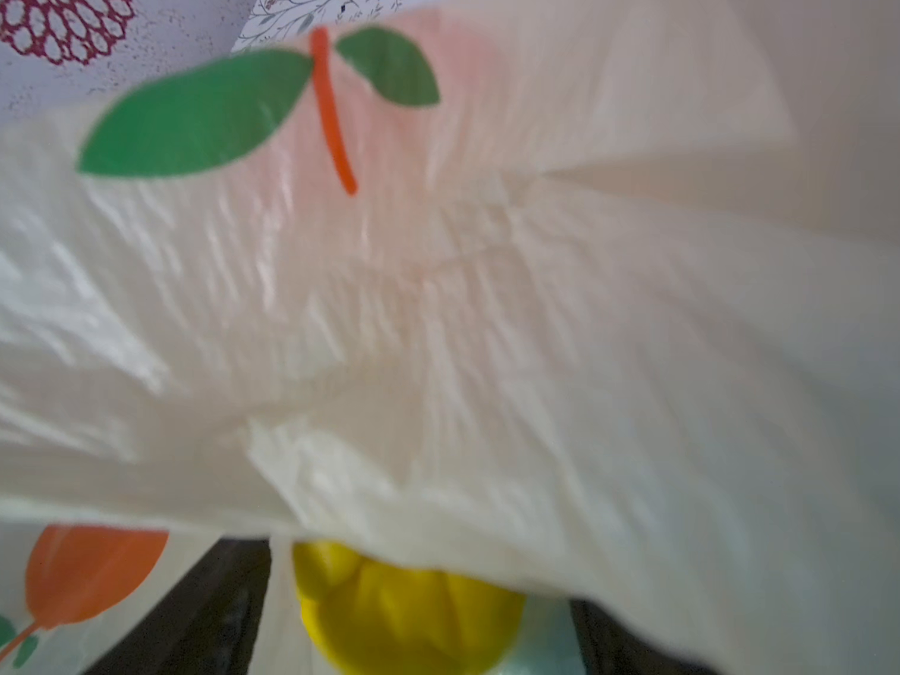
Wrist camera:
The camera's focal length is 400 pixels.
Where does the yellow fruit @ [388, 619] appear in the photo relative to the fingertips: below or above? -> Below.
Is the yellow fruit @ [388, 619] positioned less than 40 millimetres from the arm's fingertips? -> Yes.
